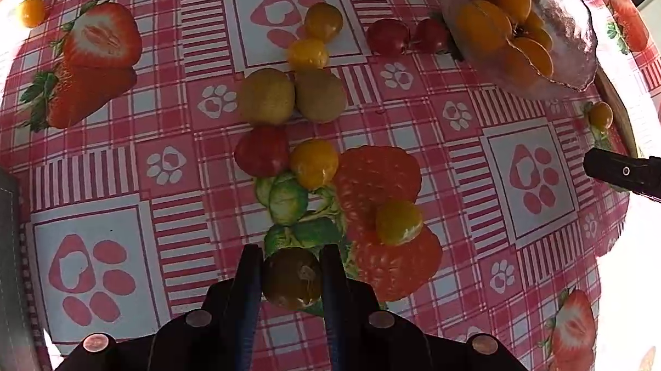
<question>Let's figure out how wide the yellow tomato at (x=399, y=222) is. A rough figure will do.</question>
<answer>The width across the yellow tomato at (x=399, y=222) works out to 22 mm.</answer>
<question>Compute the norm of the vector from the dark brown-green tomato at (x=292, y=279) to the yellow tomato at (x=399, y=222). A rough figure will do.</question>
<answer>The yellow tomato at (x=399, y=222) lies at a distance from the dark brown-green tomato at (x=292, y=279) of about 55 mm.</answer>
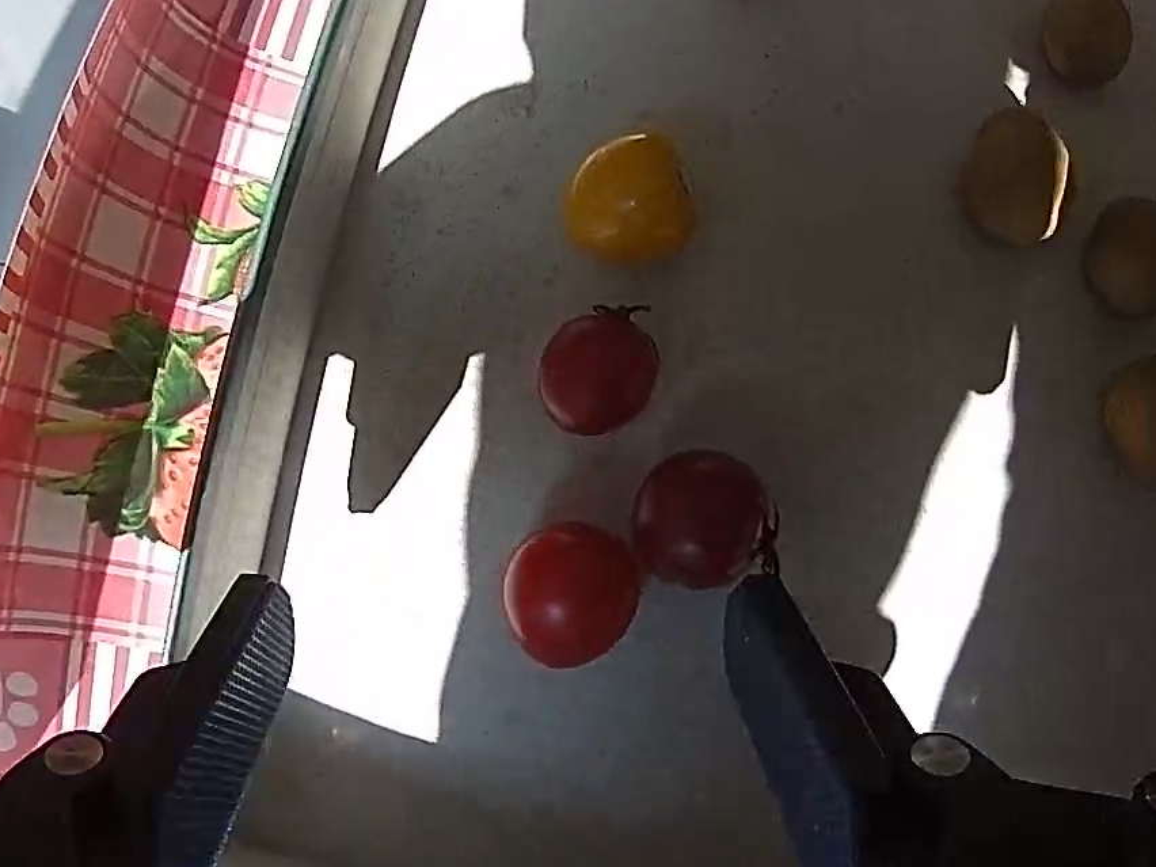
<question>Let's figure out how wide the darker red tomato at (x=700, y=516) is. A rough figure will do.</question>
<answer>The width across the darker red tomato at (x=700, y=516) works out to 22 mm.</answer>
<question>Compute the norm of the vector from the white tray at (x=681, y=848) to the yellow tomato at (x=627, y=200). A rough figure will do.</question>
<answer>The yellow tomato at (x=627, y=200) lies at a distance from the white tray at (x=681, y=848) of about 118 mm.</answer>
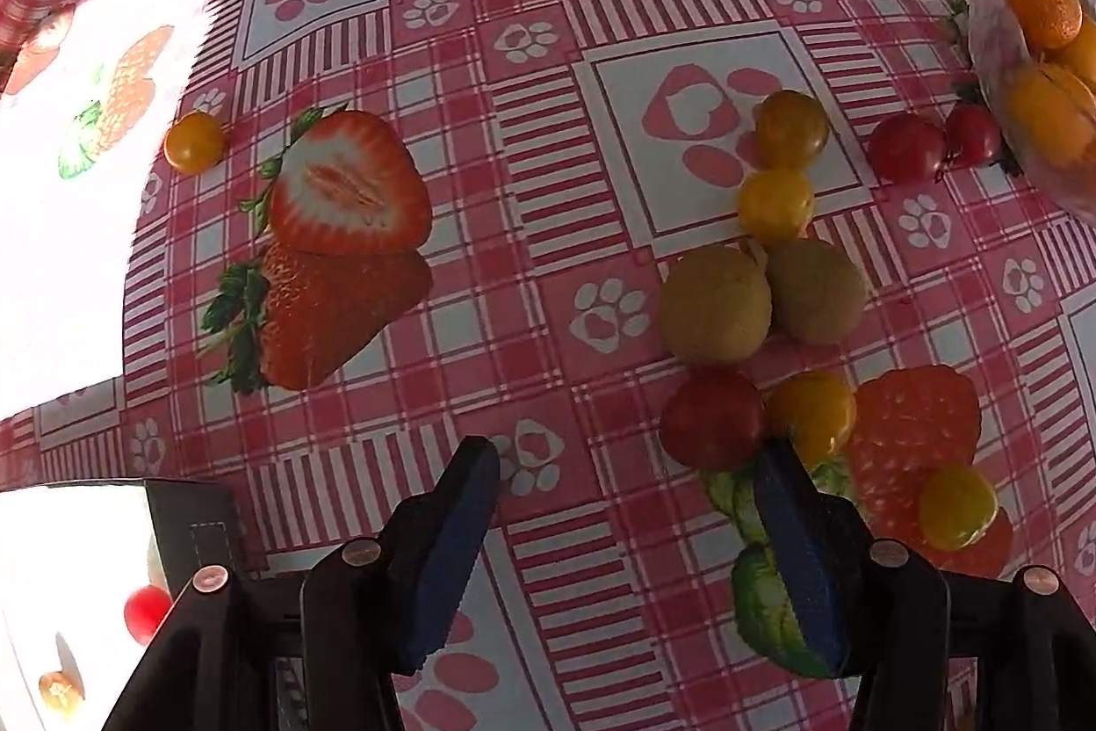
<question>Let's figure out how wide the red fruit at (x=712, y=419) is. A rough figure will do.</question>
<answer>The width across the red fruit at (x=712, y=419) works out to 23 mm.</answer>
